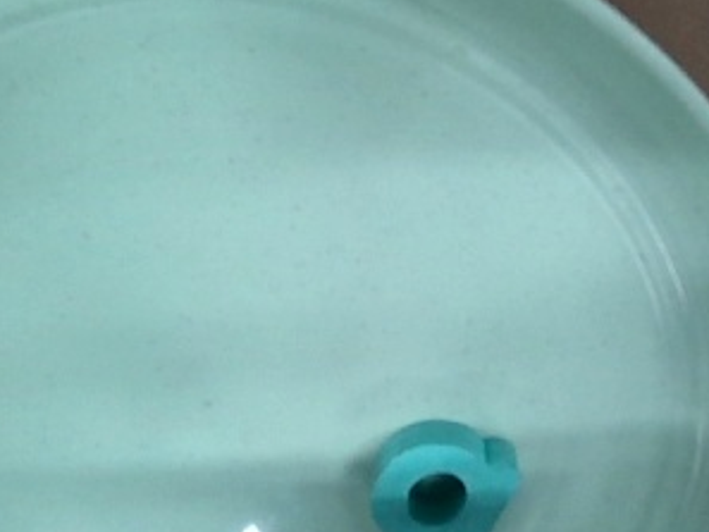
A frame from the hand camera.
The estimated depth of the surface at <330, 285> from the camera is 15.7 cm.
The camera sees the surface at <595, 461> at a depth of 16.5 cm.
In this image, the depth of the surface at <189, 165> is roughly 15.0 cm.
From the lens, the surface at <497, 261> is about 15.2 cm away.
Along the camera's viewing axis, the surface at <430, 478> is 17.0 cm out.
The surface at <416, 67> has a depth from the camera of 13.7 cm.
